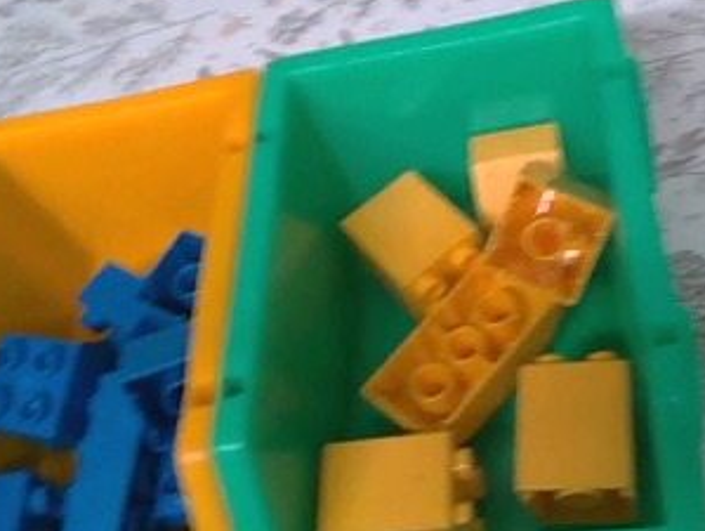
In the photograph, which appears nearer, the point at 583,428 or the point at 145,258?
the point at 583,428

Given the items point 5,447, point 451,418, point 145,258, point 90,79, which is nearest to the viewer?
point 451,418

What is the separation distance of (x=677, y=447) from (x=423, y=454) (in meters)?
0.08

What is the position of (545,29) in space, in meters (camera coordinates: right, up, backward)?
(0.061, 0.075, -0.284)

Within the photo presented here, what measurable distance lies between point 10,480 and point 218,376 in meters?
0.10

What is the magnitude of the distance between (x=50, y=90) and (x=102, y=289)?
0.598 feet

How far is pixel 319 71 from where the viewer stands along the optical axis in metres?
0.31

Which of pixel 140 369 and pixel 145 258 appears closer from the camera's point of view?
pixel 140 369

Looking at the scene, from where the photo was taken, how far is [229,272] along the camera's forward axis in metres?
0.27

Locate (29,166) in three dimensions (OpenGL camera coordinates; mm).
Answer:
(-118, 37, -354)

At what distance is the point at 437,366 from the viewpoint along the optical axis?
0.29 metres

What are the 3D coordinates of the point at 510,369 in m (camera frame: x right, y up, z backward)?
(0.050, -0.033, -0.289)

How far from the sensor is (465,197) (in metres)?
0.34

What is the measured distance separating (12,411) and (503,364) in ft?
0.54

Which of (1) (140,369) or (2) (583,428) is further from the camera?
(1) (140,369)

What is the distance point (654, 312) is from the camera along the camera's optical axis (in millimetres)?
219

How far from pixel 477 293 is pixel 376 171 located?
2.55 inches

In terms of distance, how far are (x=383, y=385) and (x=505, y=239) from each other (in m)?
0.06

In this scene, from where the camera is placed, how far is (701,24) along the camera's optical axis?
364 mm

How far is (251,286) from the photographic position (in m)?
0.27

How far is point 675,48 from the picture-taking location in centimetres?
36.2

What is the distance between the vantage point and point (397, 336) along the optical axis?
0.33 meters

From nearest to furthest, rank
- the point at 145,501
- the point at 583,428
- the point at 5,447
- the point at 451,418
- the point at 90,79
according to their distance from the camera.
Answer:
the point at 583,428 < the point at 451,418 < the point at 145,501 < the point at 5,447 < the point at 90,79
